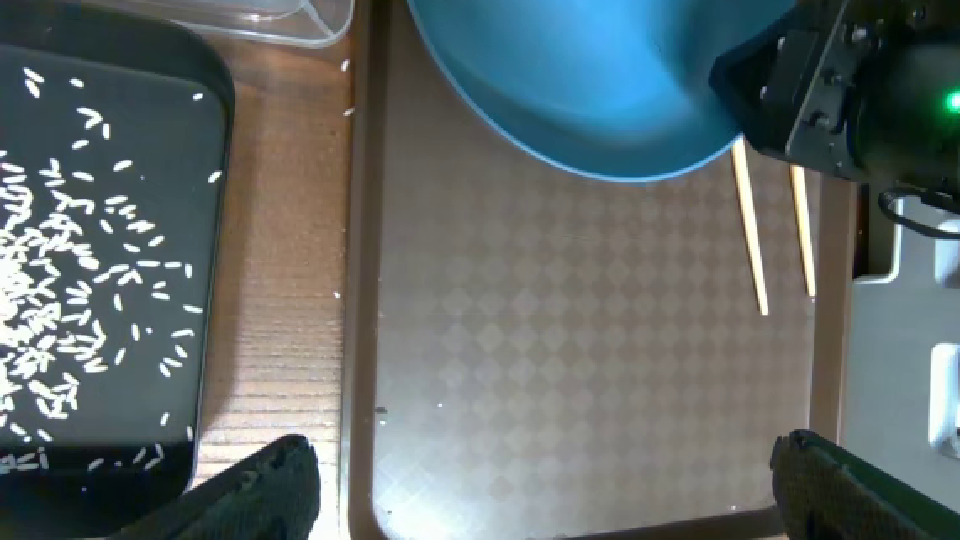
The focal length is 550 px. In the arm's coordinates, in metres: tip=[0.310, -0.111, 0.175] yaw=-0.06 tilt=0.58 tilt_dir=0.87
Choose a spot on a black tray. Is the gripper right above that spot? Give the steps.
Black tray: pixel (125, 66)
Spot straight below the gripper: (403, 336)
Error right in the picture ≈ -0.113 m
Error up in the picture ≈ 0.114 m
Picture right, in the arm's axes = (cos(yaw), sin(yaw)) = (cos(-0.06), sin(-0.06)) = (0.998, -0.060)
Picture up, in the arm's axes = (-sin(yaw), cos(yaw)) = (0.060, 0.998)
Move = error right × picture right + error up × picture up = -0.113 × (0.998, -0.060) + 0.114 × (0.060, 0.998) = (-0.106, 0.121) m
Target = tip + move = (0.310, -0.111) + (-0.106, 0.121) = (0.204, 0.010) m
Distance to move = √((-0.106)² + 0.121²) = 0.161 m
Lined up (within 0.02 m)? 0.161 ≥ 0.02, so no
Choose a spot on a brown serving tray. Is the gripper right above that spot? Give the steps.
Brown serving tray: pixel (577, 384)
Spot straight below the gripper: (403, 336)
Error right in the picture ≈ 0.093 m
Error up in the picture ≈ -0.029 m
Picture right, in the arm's axes = (cos(yaw), sin(yaw)) = (cos(-0.06), sin(-0.06)) = (0.998, -0.060)
Picture up, in the arm's axes = (-sin(yaw), cos(yaw)) = (0.060, 0.998)
Move = error right × picture right + error up × picture up = 0.093 × (0.998, -0.060) + (-0.029) × (0.060, 0.998) = (0.091, -0.035) m
Target = tip + move = (0.310, -0.111) + (0.091, -0.035) = (0.401, -0.146) m
Distance to move = √(0.091² + (-0.035)²) = 0.097 m
Lined up (within 0.02 m)? 0.097 ≥ 0.02, so no
